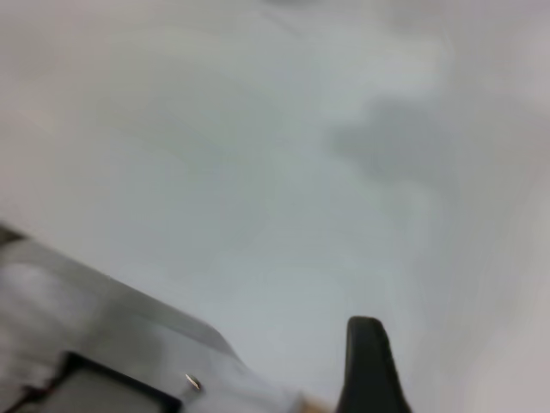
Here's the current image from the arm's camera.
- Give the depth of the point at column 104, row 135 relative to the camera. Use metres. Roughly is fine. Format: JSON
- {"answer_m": 0.41}
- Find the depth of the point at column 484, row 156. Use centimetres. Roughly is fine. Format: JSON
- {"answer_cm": 37}
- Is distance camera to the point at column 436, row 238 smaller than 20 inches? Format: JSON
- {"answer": true}
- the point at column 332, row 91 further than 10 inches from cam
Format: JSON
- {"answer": true}
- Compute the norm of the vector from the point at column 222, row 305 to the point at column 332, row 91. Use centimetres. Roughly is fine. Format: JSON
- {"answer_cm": 20}
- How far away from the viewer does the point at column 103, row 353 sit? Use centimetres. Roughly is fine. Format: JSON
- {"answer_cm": 47}
